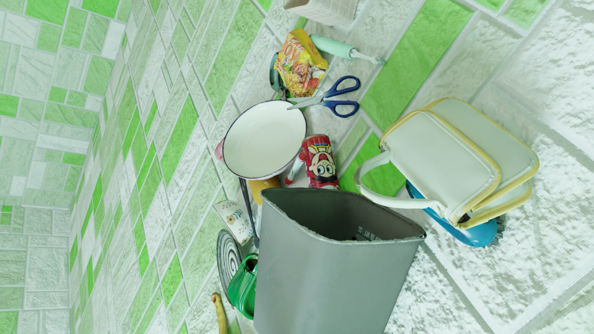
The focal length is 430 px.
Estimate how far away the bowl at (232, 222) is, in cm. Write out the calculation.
Edge pixels: (224, 200), (250, 239)
Real size ≈ 10.6 cm
Size in the image = √((250 - 224)² + (239 - 200)²) = 47 px
Distance from the camera = focal length · real size / size in the image = 430 · 10.6 / 47 = 97.0 cm
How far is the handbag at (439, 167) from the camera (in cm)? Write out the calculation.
Edge pixels: (391, 125), (512, 209)
Real size ≈ 17.5 cm
Size in the image = √((512 - 391)² + (209 - 125)²) = 147 px
Distance from the camera = focal length · real size / size in the image = 430 · 17.5 / 147 = 51.2 cm
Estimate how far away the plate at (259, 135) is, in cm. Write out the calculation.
Edge pixels: (224, 136), (305, 136)
Real size ≈ 16.9 cm
Size in the image = 305 - 224 = 81 px
Distance from the camera = focal length · real size / size in the image = 430 · 16.9 / 81 = 89.7 cm
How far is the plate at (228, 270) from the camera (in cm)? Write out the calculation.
Edge pixels: (229, 232), (229, 302)
Real size ≈ 16.1 cm
Size in the image = 302 - 232 = 70 px
Distance from the camera = focal length · real size / size in the image = 430 · 16.1 / 70 = 98.9 cm
